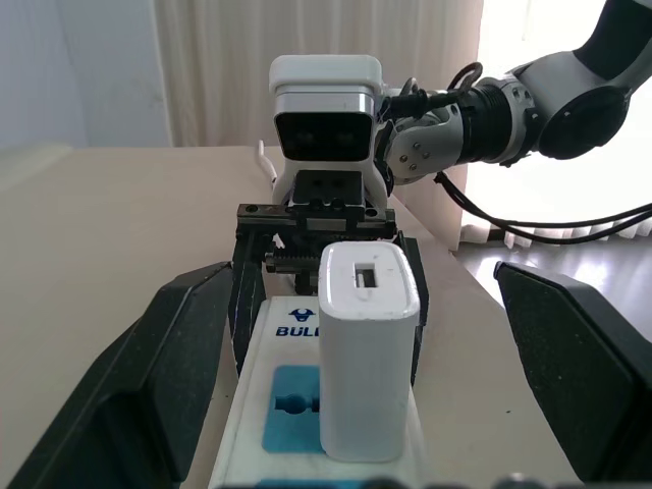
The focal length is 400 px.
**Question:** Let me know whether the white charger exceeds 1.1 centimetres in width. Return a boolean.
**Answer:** True

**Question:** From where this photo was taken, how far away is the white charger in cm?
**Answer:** 9.3 centimetres.

